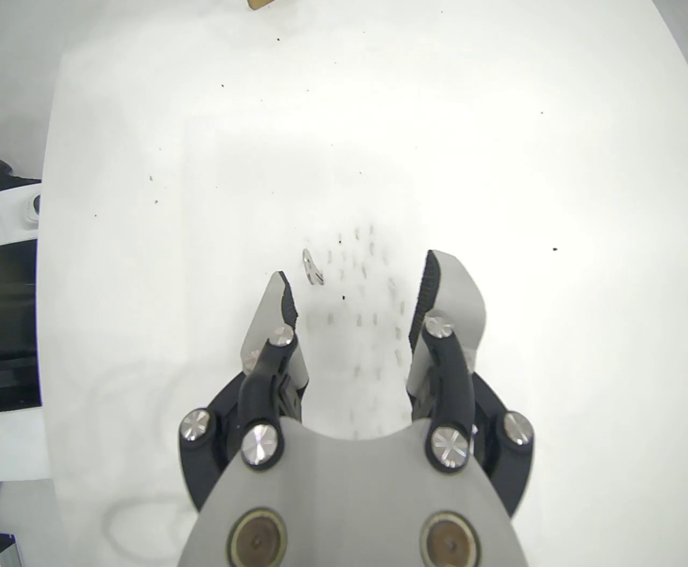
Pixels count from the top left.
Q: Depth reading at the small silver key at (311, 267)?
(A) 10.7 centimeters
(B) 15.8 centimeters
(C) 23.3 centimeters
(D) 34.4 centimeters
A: B
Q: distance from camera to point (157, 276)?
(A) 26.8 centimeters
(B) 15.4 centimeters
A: B
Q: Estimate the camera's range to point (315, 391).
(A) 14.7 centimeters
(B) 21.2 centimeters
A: A
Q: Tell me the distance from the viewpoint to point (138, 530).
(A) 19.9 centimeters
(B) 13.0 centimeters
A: B
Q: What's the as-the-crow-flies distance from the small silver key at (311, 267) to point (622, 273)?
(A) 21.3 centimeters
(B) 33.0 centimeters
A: A
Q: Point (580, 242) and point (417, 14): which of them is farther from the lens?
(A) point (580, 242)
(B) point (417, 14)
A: B
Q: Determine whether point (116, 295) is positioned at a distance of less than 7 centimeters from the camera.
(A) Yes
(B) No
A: B
